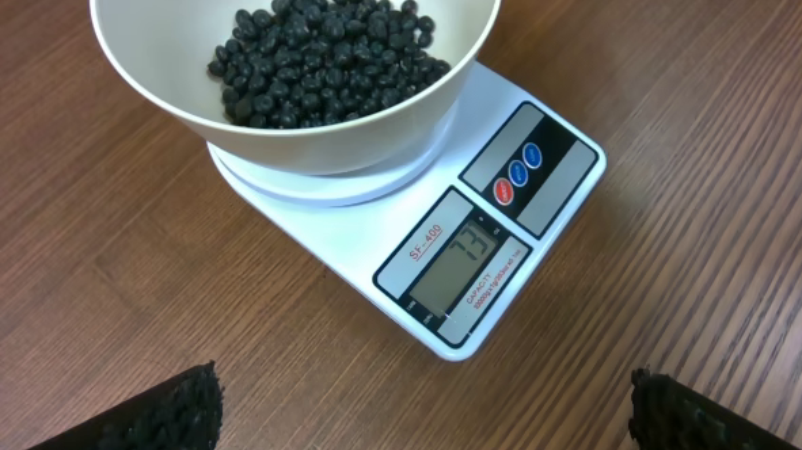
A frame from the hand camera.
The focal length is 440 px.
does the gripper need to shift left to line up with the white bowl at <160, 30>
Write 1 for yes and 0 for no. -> 1
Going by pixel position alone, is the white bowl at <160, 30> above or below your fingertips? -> above
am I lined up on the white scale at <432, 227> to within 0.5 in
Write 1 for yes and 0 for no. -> 0
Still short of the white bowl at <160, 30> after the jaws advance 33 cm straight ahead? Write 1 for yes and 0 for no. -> 0
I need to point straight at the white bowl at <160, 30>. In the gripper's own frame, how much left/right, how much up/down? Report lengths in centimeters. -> left by 13.0, up by 6.9
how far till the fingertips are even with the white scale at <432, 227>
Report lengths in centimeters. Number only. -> 13.8
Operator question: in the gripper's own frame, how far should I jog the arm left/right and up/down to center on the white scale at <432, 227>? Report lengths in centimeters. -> left by 0.1, down by 2.4
